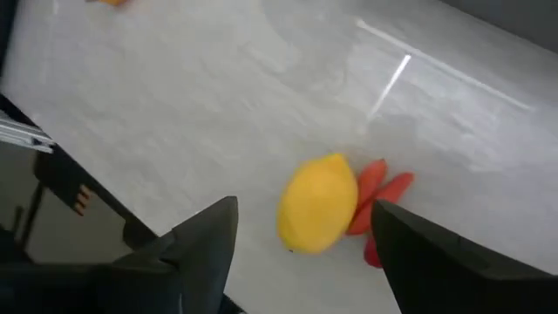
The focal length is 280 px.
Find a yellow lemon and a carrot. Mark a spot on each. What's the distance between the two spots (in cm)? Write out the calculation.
Yellow lemon: at (320, 194), depth ~ 17.0 cm
Carrot: at (390, 193), depth ~ 19.2 cm
Difference across the image ~ 5.0 cm
Depth difference = 19.2 - 17.0 = 2.2 cm
Distance = sqrt(difference across the image**2 + depth difference**2) = sqrt(5.0**2 + 2.2**2) = 5.5 cm
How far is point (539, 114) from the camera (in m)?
0.165
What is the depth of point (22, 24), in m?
0.325
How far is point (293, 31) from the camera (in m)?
0.213
